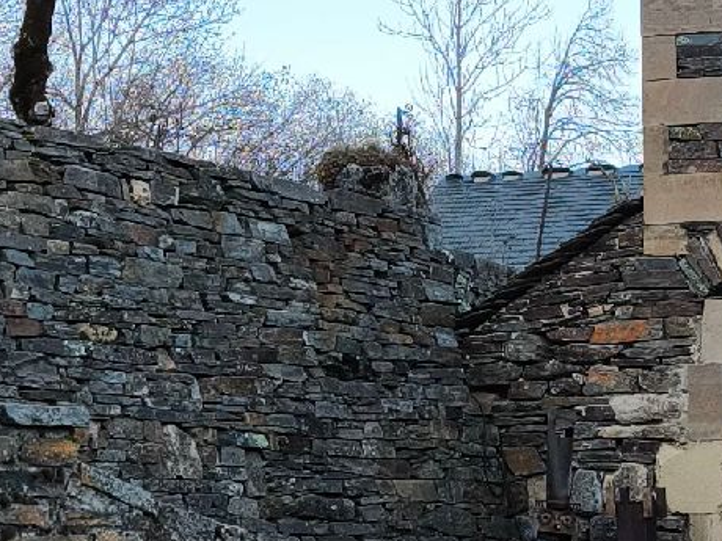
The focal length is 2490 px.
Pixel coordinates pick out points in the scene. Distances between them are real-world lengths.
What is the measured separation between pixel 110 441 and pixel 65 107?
13.4m

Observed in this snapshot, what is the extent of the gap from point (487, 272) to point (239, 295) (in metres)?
2.74

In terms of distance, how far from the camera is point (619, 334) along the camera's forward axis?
1290 centimetres

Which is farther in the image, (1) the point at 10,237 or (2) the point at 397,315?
(2) the point at 397,315

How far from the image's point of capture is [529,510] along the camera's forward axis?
13117mm

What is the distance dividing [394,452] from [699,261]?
73.0 inches

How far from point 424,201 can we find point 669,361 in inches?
82.6

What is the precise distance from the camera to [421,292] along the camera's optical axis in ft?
42.8

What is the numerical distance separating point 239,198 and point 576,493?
2.63 meters

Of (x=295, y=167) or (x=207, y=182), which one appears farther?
(x=295, y=167)

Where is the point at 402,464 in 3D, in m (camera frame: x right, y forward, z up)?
(0.21, 12.52, -0.98)

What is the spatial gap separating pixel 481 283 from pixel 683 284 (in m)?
1.42

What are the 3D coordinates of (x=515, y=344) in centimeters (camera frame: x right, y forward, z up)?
(82, 1318, -39)

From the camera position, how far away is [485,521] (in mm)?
13049

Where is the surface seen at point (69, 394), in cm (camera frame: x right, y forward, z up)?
(-118, 1040, -51)

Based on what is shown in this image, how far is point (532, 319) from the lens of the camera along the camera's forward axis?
43.3 ft

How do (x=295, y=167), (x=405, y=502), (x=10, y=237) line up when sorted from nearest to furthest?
(x=10, y=237) < (x=405, y=502) < (x=295, y=167)

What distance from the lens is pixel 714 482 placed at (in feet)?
41.5

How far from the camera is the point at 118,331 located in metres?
10.7

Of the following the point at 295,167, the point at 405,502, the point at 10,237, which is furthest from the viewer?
the point at 295,167

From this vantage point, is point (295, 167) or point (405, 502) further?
point (295, 167)

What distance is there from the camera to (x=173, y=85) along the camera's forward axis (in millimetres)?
25576

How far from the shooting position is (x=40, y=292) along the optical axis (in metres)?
10.3
